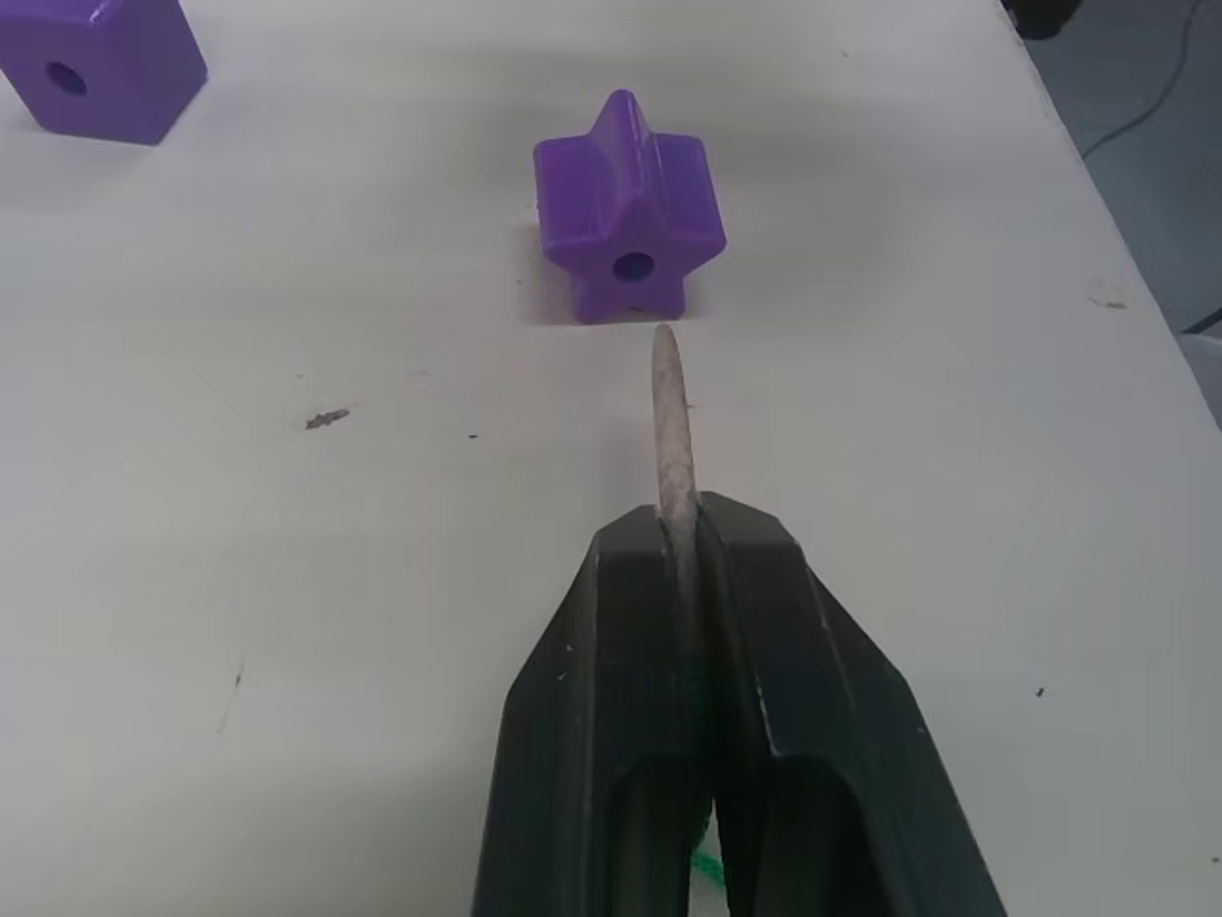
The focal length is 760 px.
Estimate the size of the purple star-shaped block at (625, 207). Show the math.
Real size ~ 3.9 cm
Edges: (601, 108), (652, 320)
Apparent size = sqrt((652 - 601)**2 + (320 - 108)**2) = 218 px
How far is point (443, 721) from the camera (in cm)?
10.1
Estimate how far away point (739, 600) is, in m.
0.071
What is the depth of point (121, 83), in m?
0.157
